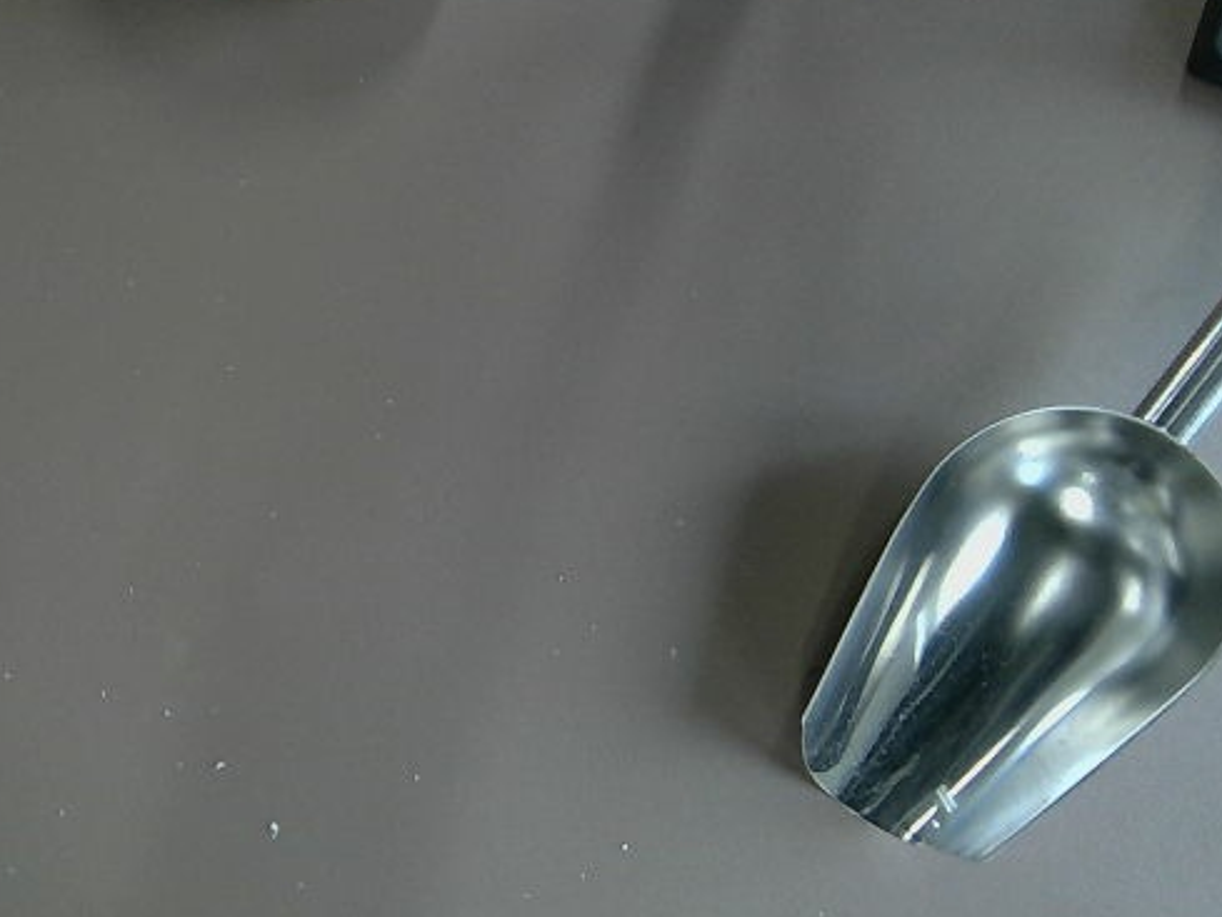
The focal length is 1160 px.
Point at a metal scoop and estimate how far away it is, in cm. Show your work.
Location: (1055, 588)
Opposite edges: (983, 430), (1193, 681)
Size in pixels = √((1193 - 983)² + (681 - 430)²) = 327 px
True size ≈ 9.6 cm
Distance from the camera = focal length × true size / size in pixels = 1160 × 9.6 / 327 = 34.1 cm
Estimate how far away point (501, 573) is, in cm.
38.5
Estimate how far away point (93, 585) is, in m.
0.387
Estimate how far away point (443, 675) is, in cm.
38.1
